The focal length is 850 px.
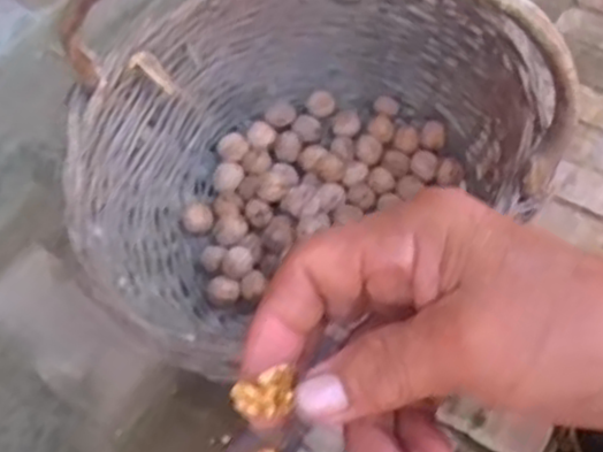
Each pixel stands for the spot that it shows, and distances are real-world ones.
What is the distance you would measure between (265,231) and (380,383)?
1.919 ft

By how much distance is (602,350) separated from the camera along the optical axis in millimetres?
247

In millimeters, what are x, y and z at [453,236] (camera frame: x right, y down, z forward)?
(49, 3, 270)

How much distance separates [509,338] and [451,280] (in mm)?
29

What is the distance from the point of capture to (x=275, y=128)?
922 mm

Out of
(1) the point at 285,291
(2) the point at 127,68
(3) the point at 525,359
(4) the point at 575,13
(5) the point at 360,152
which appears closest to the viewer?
(3) the point at 525,359

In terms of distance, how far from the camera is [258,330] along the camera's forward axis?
11.48 inches

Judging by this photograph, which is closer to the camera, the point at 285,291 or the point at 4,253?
the point at 285,291

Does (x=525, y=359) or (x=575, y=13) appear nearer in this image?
(x=525, y=359)

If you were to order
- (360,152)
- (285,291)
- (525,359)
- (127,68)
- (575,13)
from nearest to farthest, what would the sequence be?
(525,359) → (285,291) → (127,68) → (360,152) → (575,13)

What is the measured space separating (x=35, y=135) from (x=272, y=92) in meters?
0.295

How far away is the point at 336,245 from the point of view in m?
0.287

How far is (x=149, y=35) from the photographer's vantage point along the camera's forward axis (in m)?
0.836

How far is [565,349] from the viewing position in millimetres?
248

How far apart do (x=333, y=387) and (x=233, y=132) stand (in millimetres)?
669

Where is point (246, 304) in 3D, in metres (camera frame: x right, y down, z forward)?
(-0.052, 0.076, 0.841)

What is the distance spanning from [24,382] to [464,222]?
0.699 m

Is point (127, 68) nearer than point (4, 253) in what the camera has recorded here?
Yes

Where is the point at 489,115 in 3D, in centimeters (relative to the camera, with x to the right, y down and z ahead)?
(19.2, -11.3, 85.3)

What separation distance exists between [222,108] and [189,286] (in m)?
0.205

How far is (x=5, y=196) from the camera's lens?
0.997 meters

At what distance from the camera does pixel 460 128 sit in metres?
0.899

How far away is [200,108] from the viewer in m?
0.916
